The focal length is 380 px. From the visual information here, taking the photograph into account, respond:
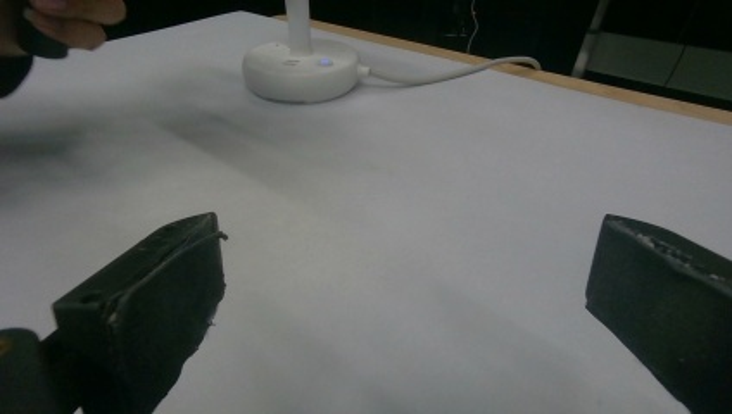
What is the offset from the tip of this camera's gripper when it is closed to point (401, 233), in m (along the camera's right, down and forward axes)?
(0.012, 0.009, 0.108)

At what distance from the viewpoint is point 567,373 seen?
15.6cm

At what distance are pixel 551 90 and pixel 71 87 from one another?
1.606ft

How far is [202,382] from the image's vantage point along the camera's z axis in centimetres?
15.1

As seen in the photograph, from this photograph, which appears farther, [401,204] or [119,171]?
[119,171]

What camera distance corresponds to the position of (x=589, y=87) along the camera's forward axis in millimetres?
404

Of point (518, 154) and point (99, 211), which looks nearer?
point (99, 211)

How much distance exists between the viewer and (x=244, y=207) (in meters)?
0.24

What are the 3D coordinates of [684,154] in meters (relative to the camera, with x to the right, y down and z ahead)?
(0.252, -0.041, 0.294)

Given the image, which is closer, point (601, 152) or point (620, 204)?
point (620, 204)

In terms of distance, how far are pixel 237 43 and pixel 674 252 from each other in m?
0.53

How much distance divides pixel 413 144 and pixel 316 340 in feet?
0.60

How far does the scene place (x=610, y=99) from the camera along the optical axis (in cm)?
37.5

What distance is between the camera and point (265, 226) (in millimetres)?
223

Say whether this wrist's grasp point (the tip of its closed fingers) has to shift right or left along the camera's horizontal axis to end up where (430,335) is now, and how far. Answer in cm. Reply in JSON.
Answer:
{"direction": "right", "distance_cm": 2.1}

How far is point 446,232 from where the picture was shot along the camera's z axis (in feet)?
0.73

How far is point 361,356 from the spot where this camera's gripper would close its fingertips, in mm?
76

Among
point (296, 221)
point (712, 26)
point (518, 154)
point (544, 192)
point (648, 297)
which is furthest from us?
point (712, 26)

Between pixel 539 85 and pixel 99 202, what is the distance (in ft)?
1.34

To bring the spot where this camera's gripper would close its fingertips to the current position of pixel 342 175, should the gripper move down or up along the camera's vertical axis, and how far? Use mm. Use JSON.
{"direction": "up", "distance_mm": 29}

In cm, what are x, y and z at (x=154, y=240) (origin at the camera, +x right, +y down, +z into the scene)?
(-4.0, 0.7, 7.1)

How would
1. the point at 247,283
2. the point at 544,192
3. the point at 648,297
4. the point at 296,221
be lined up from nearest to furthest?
the point at 648,297 < the point at 247,283 < the point at 296,221 < the point at 544,192

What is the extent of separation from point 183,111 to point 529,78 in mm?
374

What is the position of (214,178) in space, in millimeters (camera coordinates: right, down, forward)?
(-104, -19, 260)

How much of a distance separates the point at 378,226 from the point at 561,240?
10.7 cm

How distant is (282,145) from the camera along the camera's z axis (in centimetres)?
29.5

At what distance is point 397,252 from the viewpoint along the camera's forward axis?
0.682 ft
